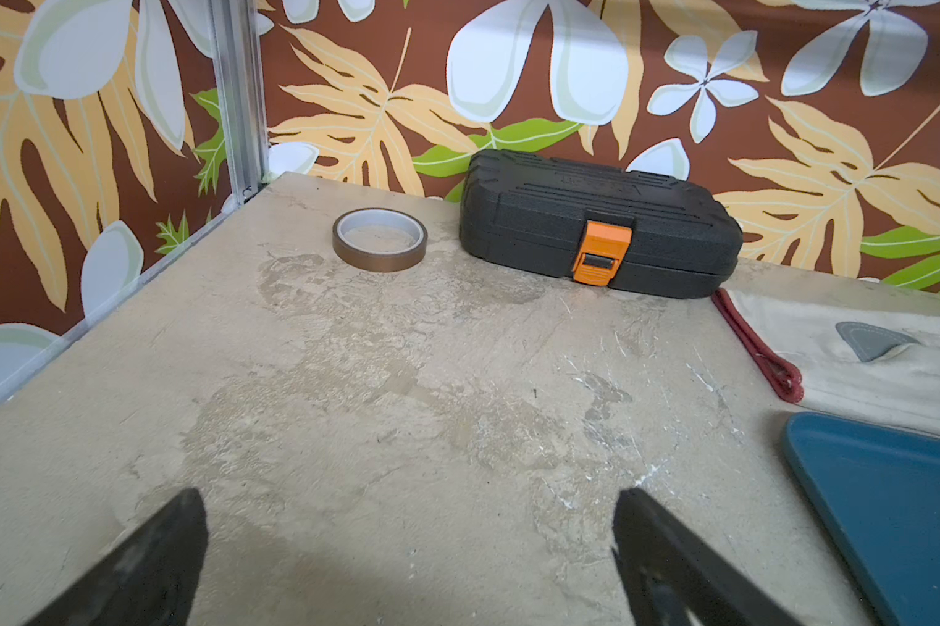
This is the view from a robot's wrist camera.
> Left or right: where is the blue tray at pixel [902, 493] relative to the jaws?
Right for the blue tray at pixel [902, 493].
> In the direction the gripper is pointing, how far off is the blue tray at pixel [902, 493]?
3.9 inches forward.
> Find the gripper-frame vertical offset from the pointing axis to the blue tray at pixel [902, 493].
You'd move 4.8 inches down.
